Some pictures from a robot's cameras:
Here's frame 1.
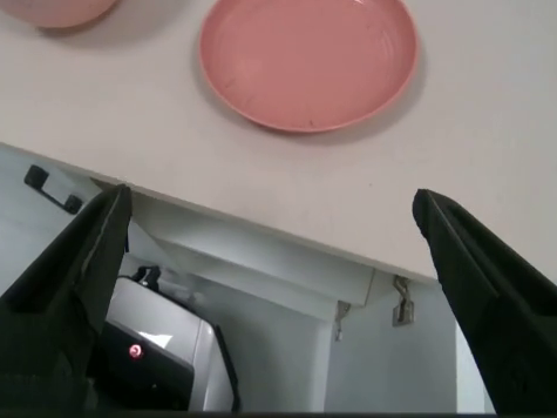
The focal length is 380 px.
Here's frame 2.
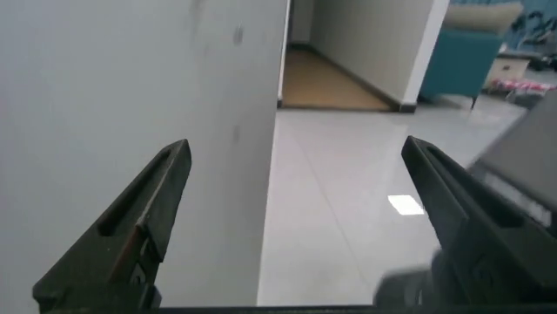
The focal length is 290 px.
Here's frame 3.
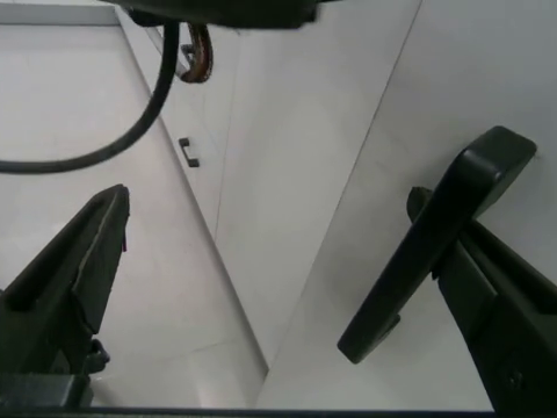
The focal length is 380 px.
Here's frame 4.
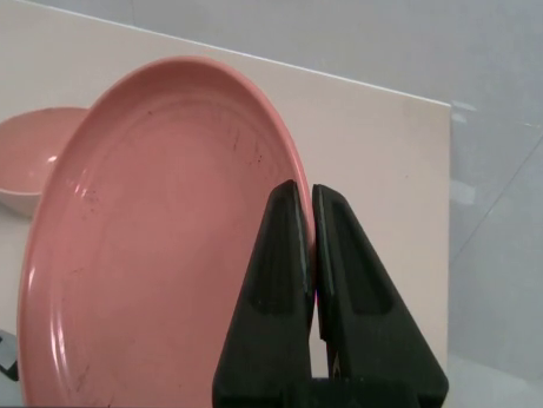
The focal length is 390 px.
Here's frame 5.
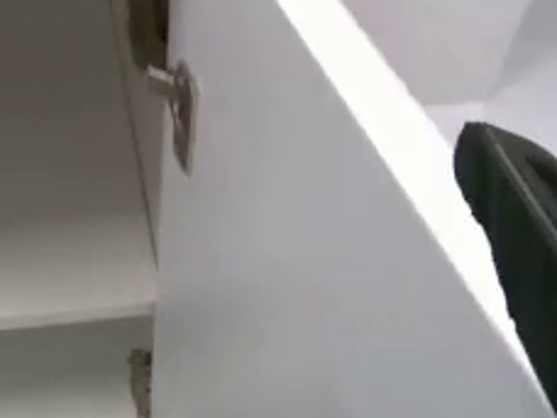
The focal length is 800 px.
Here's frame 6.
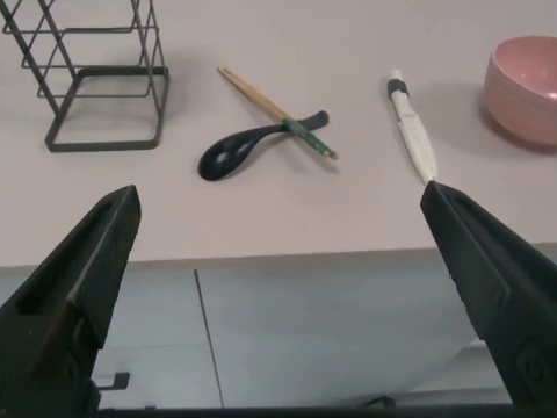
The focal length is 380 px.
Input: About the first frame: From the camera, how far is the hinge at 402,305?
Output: 410 mm.
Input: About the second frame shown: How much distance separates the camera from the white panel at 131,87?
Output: 281 mm.
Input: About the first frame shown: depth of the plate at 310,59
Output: 342 mm.
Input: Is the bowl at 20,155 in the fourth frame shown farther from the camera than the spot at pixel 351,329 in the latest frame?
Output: No.
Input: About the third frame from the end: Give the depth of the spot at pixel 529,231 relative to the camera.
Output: 839 mm.
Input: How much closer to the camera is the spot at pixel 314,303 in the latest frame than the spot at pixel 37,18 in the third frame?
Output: 1195 mm.
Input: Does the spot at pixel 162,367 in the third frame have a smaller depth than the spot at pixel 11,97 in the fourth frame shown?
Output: No.
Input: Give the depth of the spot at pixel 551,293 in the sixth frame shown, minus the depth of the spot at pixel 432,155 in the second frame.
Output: -23 mm.
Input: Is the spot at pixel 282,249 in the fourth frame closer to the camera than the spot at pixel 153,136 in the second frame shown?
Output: Yes.
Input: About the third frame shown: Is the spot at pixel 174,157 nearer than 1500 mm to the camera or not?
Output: Yes.
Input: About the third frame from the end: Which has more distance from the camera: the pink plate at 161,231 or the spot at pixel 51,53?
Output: The spot at pixel 51,53.
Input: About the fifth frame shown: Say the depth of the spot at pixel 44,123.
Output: 665 mm.
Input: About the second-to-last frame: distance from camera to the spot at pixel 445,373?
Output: 222 mm.
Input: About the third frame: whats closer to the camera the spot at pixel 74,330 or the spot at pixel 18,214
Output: The spot at pixel 74,330.
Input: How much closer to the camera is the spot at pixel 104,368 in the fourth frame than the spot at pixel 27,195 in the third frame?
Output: 783 mm.
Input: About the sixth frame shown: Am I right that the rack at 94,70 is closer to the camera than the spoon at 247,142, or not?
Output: No.
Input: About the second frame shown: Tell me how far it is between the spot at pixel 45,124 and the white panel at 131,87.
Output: 89 mm.
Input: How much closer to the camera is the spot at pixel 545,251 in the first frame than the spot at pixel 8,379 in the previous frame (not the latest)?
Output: 525 mm.
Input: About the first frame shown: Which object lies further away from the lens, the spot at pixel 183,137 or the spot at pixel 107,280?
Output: The spot at pixel 183,137.
